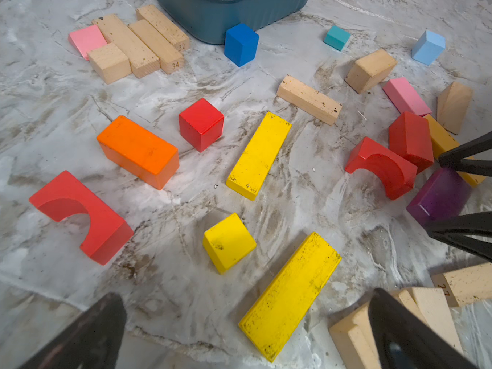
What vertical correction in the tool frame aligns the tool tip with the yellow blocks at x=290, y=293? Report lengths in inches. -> down: 2.7 inches
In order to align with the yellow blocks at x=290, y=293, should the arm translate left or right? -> right
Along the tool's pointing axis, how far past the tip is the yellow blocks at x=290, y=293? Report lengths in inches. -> 2.1 inches
